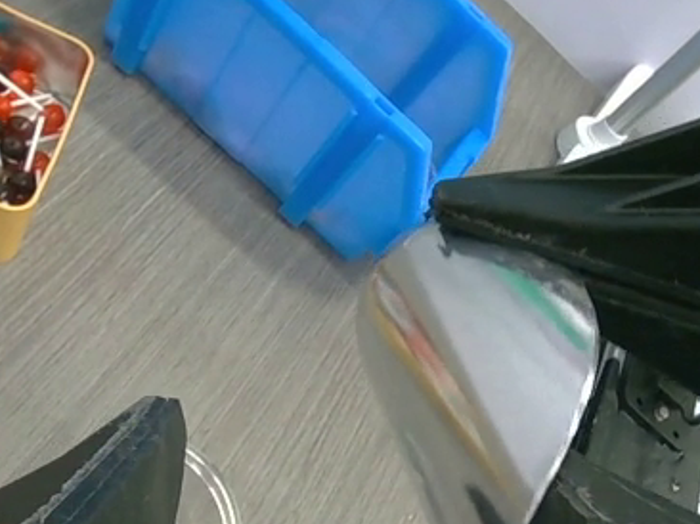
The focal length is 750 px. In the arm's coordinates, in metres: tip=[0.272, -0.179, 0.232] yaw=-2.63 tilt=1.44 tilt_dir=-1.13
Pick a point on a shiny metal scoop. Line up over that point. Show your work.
Shiny metal scoop: at (481, 347)
Spot straight below the gripper: (327, 415)
Gap right in the image ~ 0.011 m
Gap up in the image ~ 0.001 m
Image right, in the arm's axes = (cos(yaw), sin(yaw)) = (cos(-2.63), sin(-2.63)) = (-0.872, -0.490)
Image up, in the arm's axes = (-sin(yaw), cos(yaw)) = (0.490, -0.872)
Move = gap right * image right + gap up * image up = 0.011 * (-0.872, -0.490) + 0.001 * (0.490, -0.872) = (-0.009, -0.006) m
New position = tip + move = (0.272, -0.179) + (-0.009, -0.006) = (0.263, -0.185) m
Length of the move = sqrt((-0.009)**2 + (-0.006)**2) = 0.011 m
Lined up already (within 0.02 m)? 0.011 < 0.02, so yes
